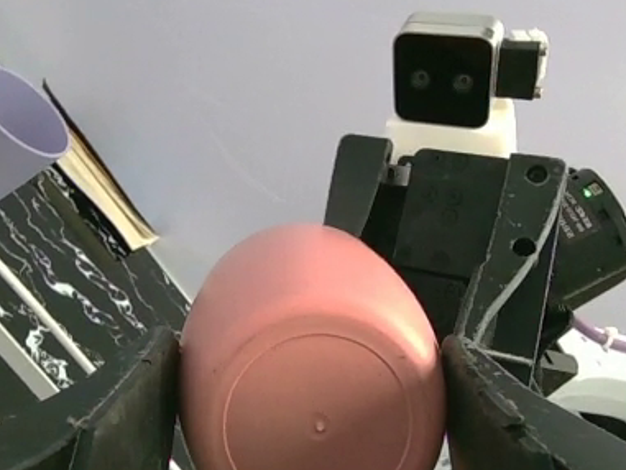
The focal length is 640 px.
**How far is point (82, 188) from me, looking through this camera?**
approximately 72.4 centimeters

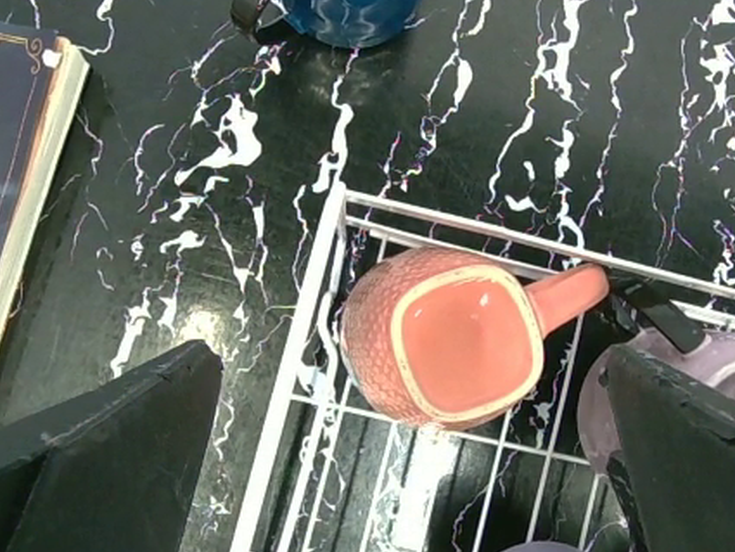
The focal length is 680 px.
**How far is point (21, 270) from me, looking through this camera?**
approximately 36.1 centimeters

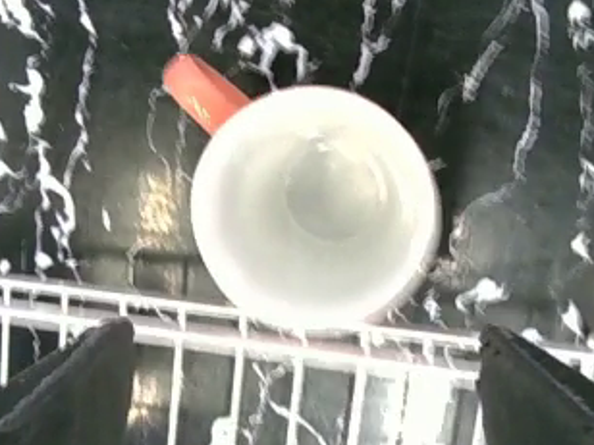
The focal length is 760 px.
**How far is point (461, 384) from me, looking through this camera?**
approximately 35.1 centimeters

